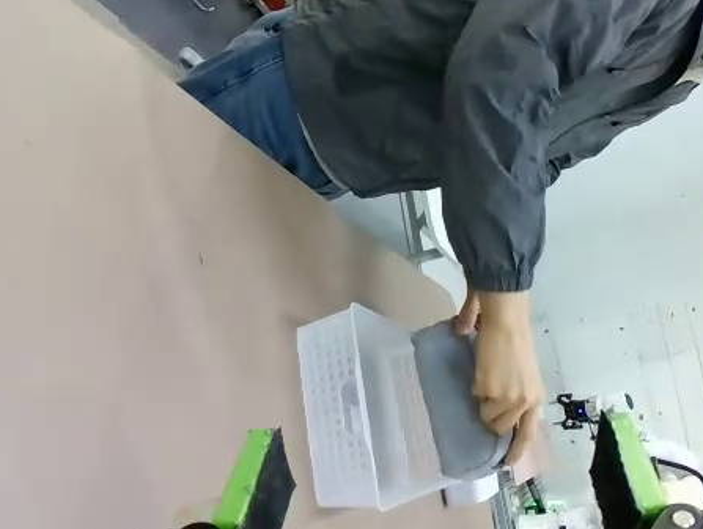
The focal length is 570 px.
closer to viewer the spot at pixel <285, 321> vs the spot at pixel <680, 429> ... The spot at pixel <285, 321>.
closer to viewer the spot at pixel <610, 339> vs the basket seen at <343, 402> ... The basket seen at <343, 402>.
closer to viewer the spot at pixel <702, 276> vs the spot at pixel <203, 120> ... The spot at pixel <203, 120>.
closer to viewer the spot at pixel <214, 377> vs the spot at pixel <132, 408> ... The spot at pixel <132, 408>.
